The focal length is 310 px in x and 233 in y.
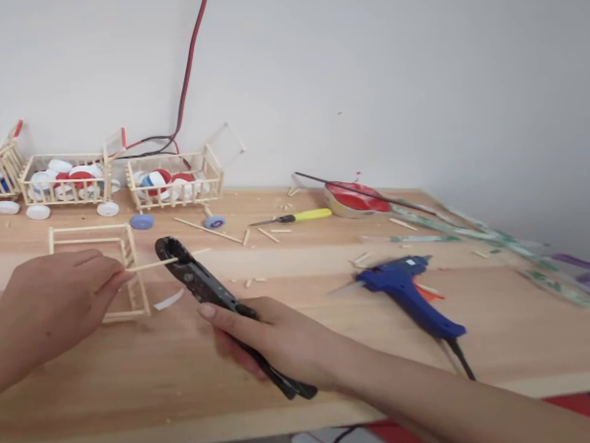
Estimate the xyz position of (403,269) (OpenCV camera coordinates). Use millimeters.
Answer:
(119, 75, 531)

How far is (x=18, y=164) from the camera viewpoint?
0.978ft

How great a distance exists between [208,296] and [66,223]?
23.9 cm

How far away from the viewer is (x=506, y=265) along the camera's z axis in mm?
684

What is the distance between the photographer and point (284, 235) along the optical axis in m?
0.53

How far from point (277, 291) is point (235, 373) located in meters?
0.13

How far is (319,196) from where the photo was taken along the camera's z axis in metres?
0.66

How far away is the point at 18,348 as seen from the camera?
16.9cm

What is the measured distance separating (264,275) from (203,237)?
9.8cm

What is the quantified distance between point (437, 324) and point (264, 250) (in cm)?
19.4

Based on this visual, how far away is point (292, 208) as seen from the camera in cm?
59.9

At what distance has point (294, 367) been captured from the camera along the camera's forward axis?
0.925ft

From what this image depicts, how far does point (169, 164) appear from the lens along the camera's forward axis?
17.70 inches

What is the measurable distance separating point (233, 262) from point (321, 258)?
13.1 centimetres

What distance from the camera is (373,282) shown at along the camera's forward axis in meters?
0.50

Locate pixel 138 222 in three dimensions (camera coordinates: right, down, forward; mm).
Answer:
(-197, 10, 407)

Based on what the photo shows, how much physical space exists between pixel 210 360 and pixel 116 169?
1.093ft

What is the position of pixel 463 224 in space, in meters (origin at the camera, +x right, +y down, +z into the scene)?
(0.255, -0.004, 0.742)
